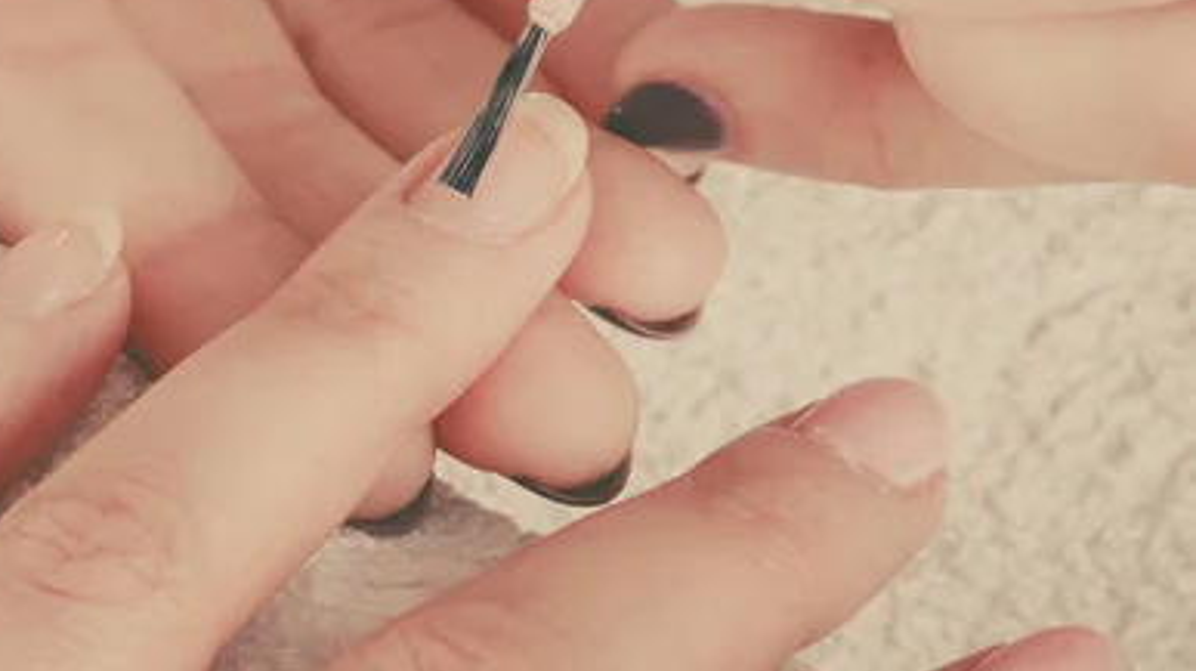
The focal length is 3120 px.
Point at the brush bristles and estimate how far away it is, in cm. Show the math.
Position in the image: (492, 115)
Endpoints: (452, 190), (542, 26)
Size in the image = √((542 - 452)² + (190 - 26)²) = 187 px
True size ≈ 1.3 cm
Depth = focal length · true size / size in the image = 3120 · 1.3 / 187 = 21.7 cm
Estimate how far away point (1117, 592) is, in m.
0.257
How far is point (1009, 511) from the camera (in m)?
0.263
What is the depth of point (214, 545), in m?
0.200
